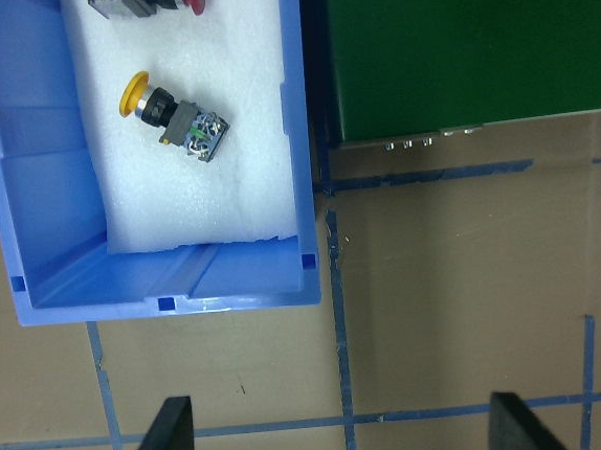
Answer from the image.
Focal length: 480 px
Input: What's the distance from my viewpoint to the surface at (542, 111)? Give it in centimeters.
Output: 35.2 cm
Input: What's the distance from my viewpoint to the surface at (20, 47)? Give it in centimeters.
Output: 33.5 cm
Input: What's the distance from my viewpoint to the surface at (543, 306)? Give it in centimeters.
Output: 45.7 cm
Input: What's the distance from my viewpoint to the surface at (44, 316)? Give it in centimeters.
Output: 32.5 cm
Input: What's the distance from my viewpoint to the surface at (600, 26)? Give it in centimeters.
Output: 33.2 cm
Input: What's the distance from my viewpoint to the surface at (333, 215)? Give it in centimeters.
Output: 44.0 cm
